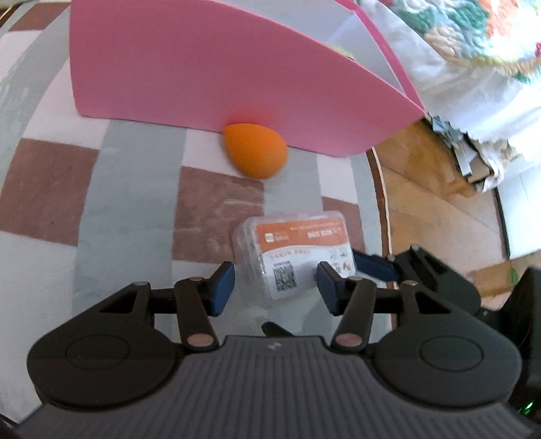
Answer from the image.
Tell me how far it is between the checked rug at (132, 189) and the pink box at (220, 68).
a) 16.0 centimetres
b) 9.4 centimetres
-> b
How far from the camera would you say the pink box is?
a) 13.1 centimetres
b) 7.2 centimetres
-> a
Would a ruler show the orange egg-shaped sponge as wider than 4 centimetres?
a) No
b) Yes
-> b
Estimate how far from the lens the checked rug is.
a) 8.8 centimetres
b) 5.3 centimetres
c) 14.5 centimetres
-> c
